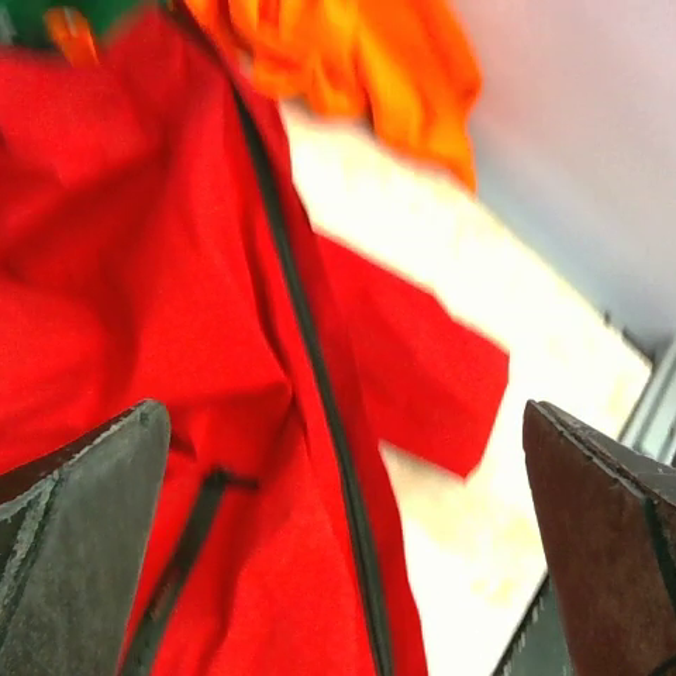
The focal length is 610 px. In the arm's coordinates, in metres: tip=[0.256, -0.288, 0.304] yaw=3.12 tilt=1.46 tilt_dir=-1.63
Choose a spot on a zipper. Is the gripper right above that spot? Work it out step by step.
Zipper: at (302, 310)
Where the gripper would land: (197, 587)
Offset right in the image ≈ 0.036 m
Offset up in the image ≈ 0.159 m
Image right, in the arm's axes = (cos(yaw), sin(yaw)) = (cos(3.12), sin(3.12)) = (-1.000, 0.022)
Image up, in the arm's axes = (-sin(yaw), cos(yaw)) = (-0.022, -1.000)
Move = offset right · image right + offset up · image up = 0.036 · (-1.000, 0.022) + 0.159 · (-0.022, -1.000) = (-0.039, -0.158) m
Target = tip + move = (0.256, -0.288) + (-0.039, -0.158) = (0.217, -0.446) m
Length of the move = √((-0.039)² + (-0.158)²) = 0.163 m
Lined up (within 0.02 m)? 0.163 ≥ 0.02, so no
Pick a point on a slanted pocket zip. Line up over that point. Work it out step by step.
Slanted pocket zip: at (182, 549)
Where the gripper would land: (197, 587)
Offset right in the image ≈ -0.009 m
Offset up in the image ≈ 0.021 m
Image right, in the arm's axes = (cos(yaw), sin(yaw)) = (cos(3.12), sin(3.12)) = (-1.000, 0.022)
Image up, in the arm's axes = (-sin(yaw), cos(yaw)) = (-0.022, -1.000)
Move = offset right · image right + offset up · image up = -0.009 · (-1.000, 0.022) + 0.021 · (-0.022, -1.000) = (0.009, -0.021) m
Target = tip + move = (0.256, -0.288) + (0.009, -0.021) = (0.265, -0.309) m
Length of the move = √(0.009² + (-0.021)²) = 0.023 m
Lined up before the move (within 0.02 m)? 0.023 ≥ 0.02, so no
